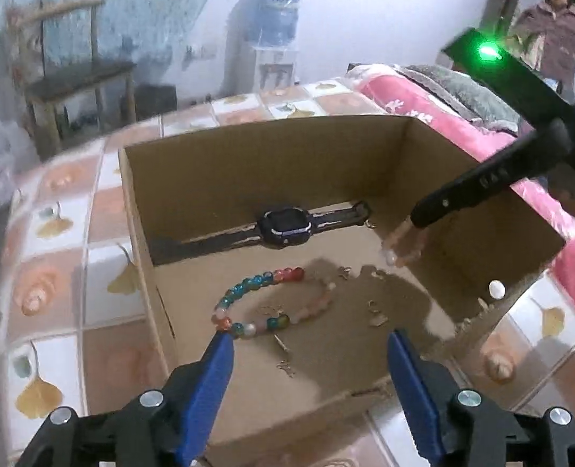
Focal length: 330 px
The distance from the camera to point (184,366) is 0.091 m.
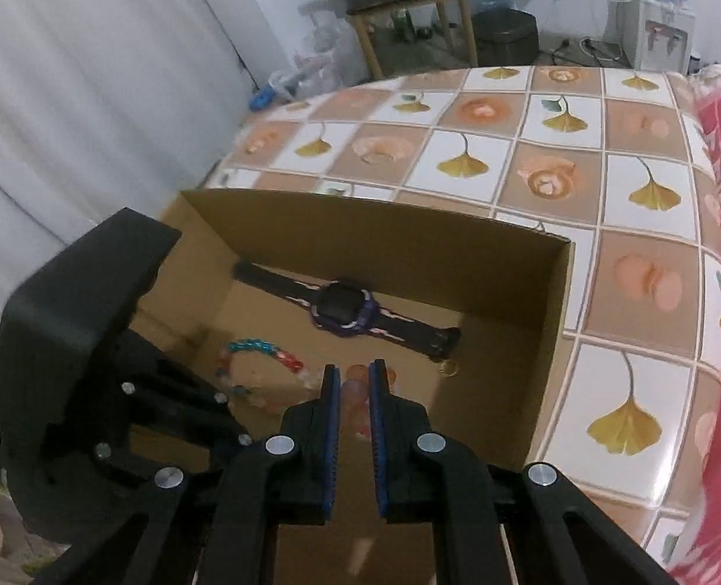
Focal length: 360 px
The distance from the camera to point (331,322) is 0.275 m.
